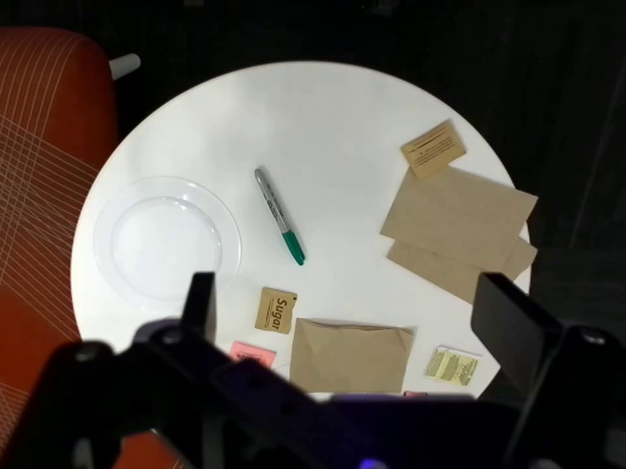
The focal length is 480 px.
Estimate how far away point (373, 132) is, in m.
0.561
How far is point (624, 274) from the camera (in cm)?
139.7
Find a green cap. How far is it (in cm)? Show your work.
Position in the image: (293, 247)
Edges: (286, 231), (303, 264)
Size in the image = √((303 - 286)² + (264 - 231)²) = 37 px
True size ≈ 4.8 cm
Distance = focal length × true size / size in the image = 480 × 4.8 / 37 = 62.3 cm
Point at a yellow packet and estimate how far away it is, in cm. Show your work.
Position in the image: (453, 367)
Edges: (430, 360), (474, 372)
Size in the image = √((474 - 430)² + (372 - 360)²) = 46 px
True size ≈ 6.6 cm
Distance = focal length × true size / size in the image = 480 × 6.6 / 46 = 68.9 cm
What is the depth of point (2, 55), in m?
0.808
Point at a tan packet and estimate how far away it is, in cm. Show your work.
Position in the image: (433, 149)
Edges: (409, 165), (459, 136)
Size in the image = √((459 - 409)² + (165 - 136)²) = 58 px
True size ≈ 6.5 cm
Distance = focal length × true size / size in the image = 480 × 6.5 / 58 = 53.8 cm
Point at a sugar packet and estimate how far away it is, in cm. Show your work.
Position in the image: (276, 311)
Edges: (258, 307), (292, 314)
Size in the image = √((292 - 258)² + (314 - 307)²) = 35 px
True size ≈ 4.7 cm
Distance = focal length × true size / size in the image = 480 × 4.7 / 35 = 64.5 cm
